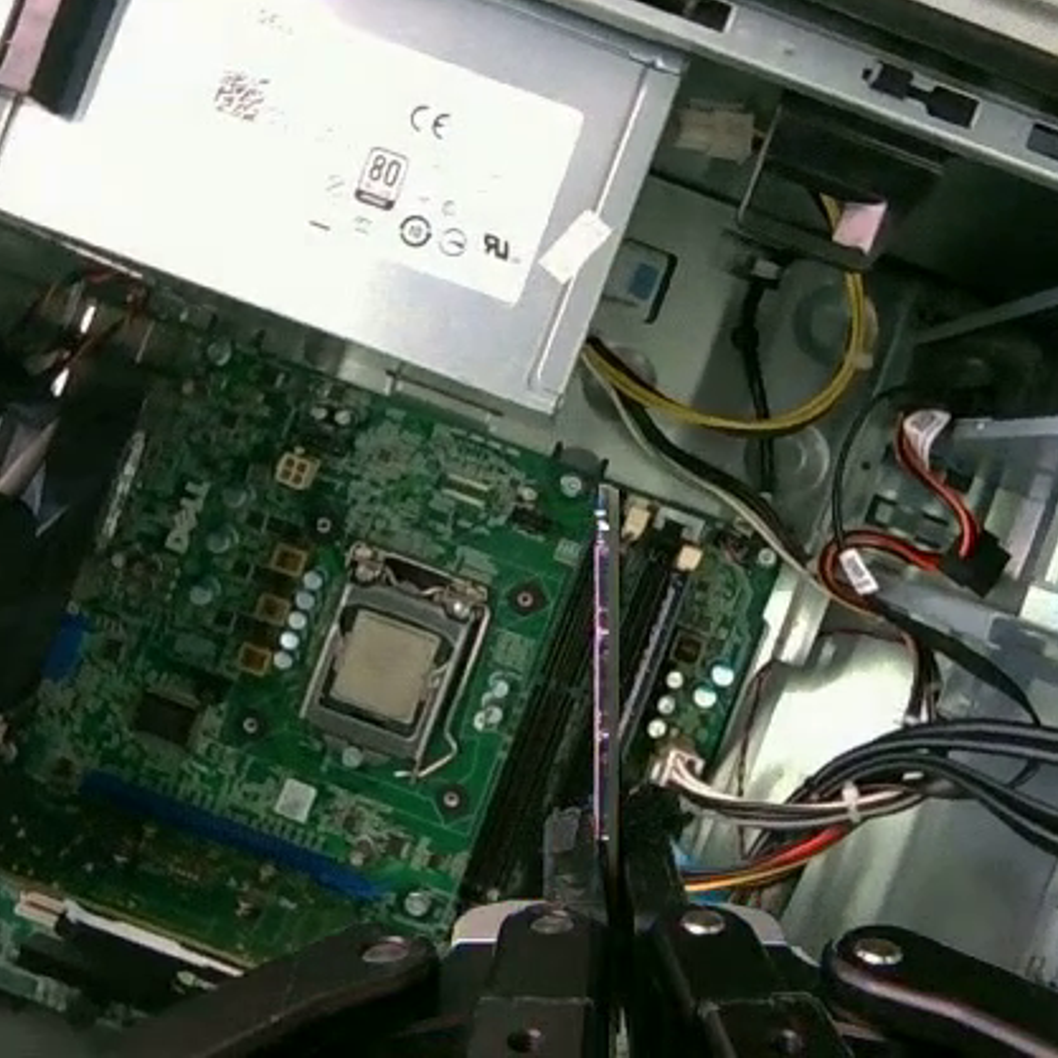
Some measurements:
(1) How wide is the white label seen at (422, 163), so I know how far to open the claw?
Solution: Approximately 44 mm.
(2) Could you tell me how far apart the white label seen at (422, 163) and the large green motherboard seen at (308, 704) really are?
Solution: Straight line: 208 mm.
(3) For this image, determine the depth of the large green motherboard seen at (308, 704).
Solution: Its depth is about 347 mm.
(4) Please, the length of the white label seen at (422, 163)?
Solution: Best guess, 78 mm.
